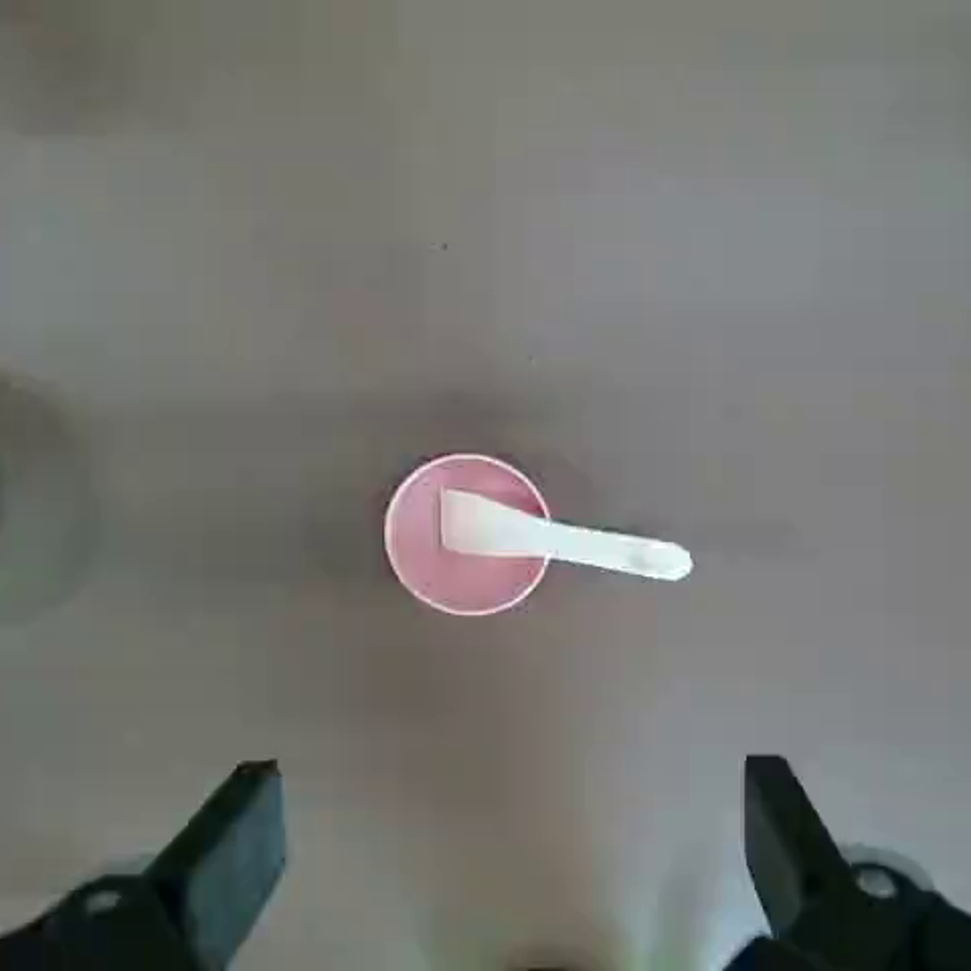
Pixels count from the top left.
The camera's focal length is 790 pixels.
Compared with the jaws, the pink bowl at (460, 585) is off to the left.
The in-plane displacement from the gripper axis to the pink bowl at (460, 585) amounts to 7.0 centimeters to the left and 6.8 centimeters down.
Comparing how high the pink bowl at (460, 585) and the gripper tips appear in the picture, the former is higher.
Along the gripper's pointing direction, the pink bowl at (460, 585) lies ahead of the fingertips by 42.8 centimeters.
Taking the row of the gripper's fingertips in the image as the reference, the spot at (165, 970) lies below it.
